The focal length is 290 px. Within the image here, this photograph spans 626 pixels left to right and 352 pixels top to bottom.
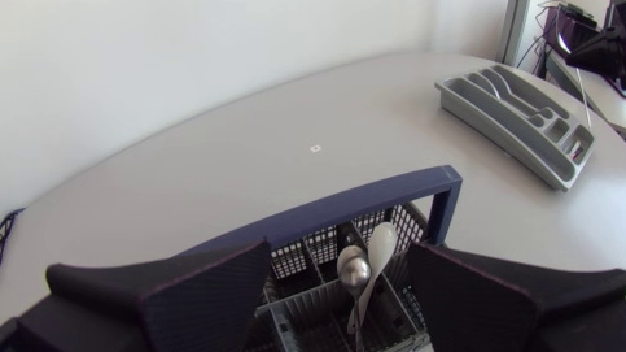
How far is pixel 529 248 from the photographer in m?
0.34

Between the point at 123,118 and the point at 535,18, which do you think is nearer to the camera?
the point at 123,118

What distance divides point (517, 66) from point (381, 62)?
849mm

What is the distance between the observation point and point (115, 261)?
15.17 inches

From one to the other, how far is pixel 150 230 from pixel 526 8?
113.2 cm

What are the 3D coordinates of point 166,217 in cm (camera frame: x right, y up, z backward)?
(-24.5, -6.9, -44.5)

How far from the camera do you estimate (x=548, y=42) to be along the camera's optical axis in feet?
3.10

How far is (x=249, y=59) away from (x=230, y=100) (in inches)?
4.41

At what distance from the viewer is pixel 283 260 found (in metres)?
0.28

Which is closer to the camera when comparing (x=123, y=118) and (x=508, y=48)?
(x=123, y=118)

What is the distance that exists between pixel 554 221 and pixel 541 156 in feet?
0.54

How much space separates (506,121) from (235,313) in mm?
638

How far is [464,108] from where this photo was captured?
53.2cm

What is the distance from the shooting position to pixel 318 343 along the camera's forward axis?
0.28 meters

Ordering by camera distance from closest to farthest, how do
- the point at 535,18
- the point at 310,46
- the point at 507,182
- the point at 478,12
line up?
the point at 507,182, the point at 310,46, the point at 478,12, the point at 535,18

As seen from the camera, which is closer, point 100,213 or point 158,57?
point 100,213

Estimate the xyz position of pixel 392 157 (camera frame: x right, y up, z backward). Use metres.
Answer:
(0.138, 0.032, -0.501)

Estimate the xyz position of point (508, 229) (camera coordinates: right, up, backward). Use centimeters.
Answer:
(29.6, -8.3, -37.2)

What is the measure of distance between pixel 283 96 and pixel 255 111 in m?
0.08

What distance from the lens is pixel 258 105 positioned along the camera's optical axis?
2.143 ft

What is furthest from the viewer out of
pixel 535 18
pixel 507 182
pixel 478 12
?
pixel 535 18

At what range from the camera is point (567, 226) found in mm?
352

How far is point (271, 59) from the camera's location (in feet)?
2.22
